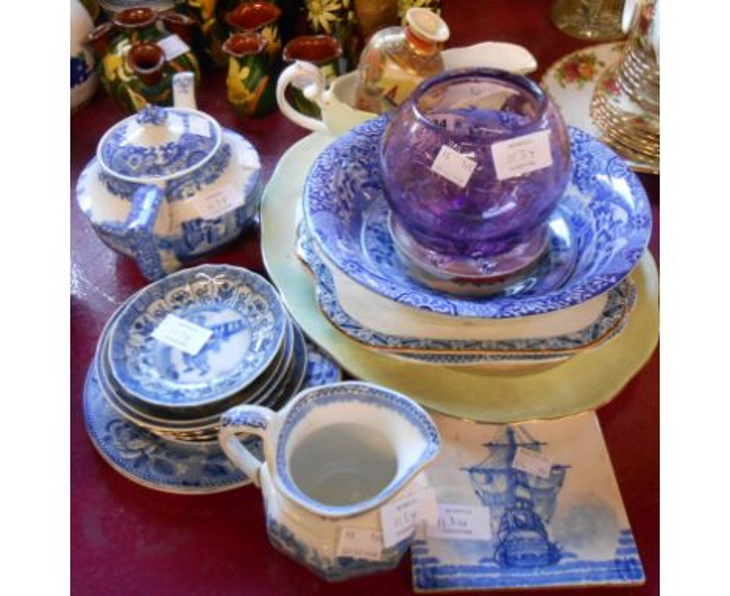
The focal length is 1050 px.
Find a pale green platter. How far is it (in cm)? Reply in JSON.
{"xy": [451, 381], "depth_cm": 70.7}
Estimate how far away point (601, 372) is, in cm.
70.9
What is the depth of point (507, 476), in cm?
68.5
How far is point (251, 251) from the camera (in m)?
0.832
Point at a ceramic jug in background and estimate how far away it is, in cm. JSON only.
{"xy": [345, 83], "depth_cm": 88.3}
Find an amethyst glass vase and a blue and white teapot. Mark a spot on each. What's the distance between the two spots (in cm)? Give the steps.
Amethyst glass vase: pixel (474, 173), depth ~ 71.4 cm
Blue and white teapot: pixel (170, 184), depth ~ 75.9 cm
Gap in the image plane ~ 21.5 cm
Depth gap = 75.9 - 71.4 = 4.5 cm
Straight-line distance = sqrt(gap in the image plane**2 + depth gap**2) = sqrt(21.5**2 + 4.5**2) = 22.0 cm
